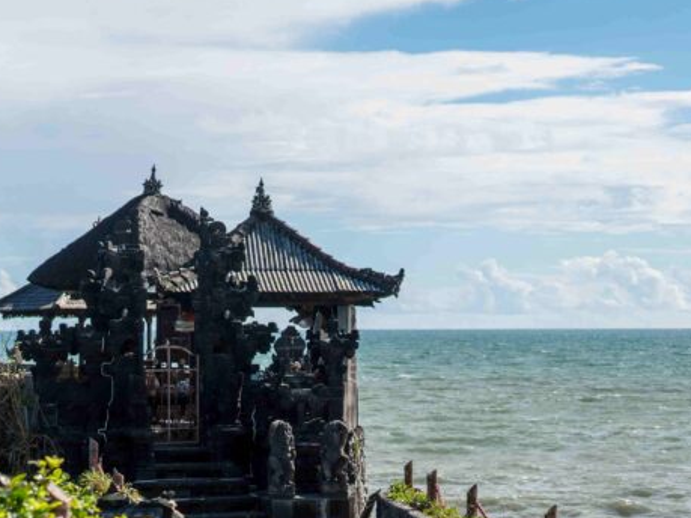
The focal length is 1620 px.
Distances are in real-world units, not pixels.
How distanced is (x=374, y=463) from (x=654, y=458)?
10481mm

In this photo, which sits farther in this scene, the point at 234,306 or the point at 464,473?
the point at 464,473

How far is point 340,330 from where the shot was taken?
31.5 m

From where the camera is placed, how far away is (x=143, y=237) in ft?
106

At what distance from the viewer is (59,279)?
3298cm

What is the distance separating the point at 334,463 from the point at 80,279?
334 inches

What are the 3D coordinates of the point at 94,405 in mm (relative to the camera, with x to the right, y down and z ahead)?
(-4364, 2553, 28361)

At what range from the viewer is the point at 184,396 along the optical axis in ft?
97.9

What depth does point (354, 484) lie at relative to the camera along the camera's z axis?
27695 millimetres

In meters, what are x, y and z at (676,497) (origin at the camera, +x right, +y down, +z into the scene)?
(9.59, 6.91, 46.58)

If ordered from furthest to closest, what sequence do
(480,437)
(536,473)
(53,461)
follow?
(480,437) → (536,473) → (53,461)

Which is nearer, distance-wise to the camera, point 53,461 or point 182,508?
point 53,461

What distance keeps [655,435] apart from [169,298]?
4294 centimetres

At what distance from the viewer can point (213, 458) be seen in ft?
93.9

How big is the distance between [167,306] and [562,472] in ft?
89.3

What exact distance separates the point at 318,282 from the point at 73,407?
6.42m

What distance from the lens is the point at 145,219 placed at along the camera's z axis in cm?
3289

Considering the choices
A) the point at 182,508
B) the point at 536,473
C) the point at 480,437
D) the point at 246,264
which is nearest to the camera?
the point at 182,508

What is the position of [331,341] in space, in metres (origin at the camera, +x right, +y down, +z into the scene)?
(-0.24, 1.46, 28.88)

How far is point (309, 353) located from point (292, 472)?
3.53m

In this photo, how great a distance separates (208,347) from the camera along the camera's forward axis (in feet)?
96.5

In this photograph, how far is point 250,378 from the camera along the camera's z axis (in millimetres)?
29087

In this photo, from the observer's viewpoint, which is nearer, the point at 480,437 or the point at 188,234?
the point at 188,234
